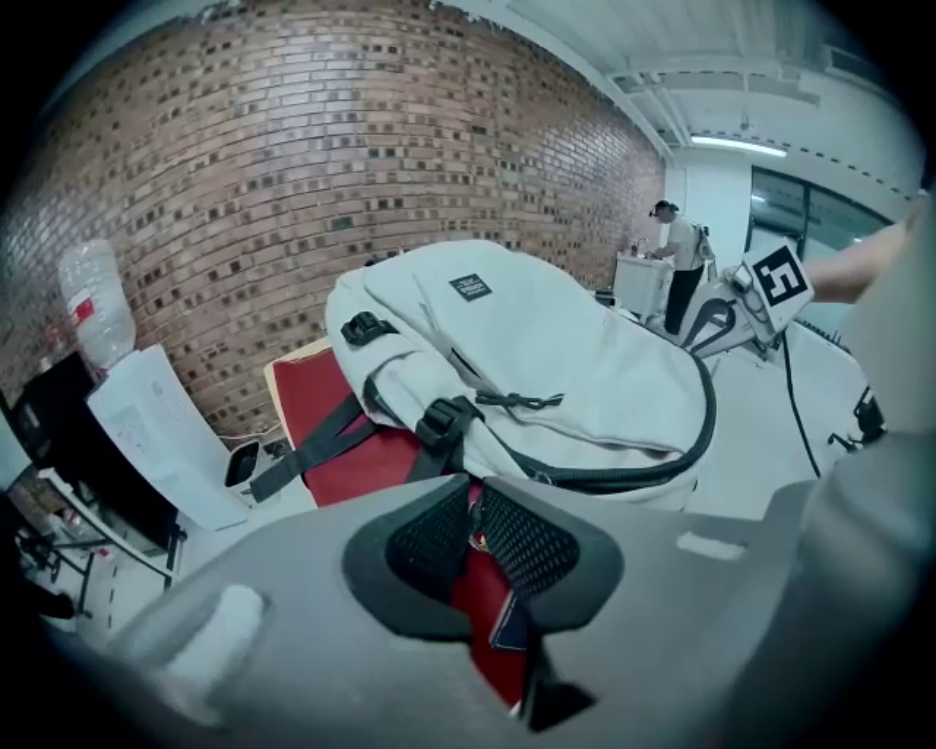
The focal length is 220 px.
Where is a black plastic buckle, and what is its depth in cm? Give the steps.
Position in the image: (443, 422)
Opposite edges: (430, 406), (460, 436)
Size in pixels = sqrt((460 - 430)^2 + (436 - 406)^2) = 42 px
Physical size: about 2.9 cm
Distance = focal length * physical size / size in pixels = 220 * 2.9 / 42 = 15.2 cm
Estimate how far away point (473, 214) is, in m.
1.046
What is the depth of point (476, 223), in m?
1.080
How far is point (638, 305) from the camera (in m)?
2.040
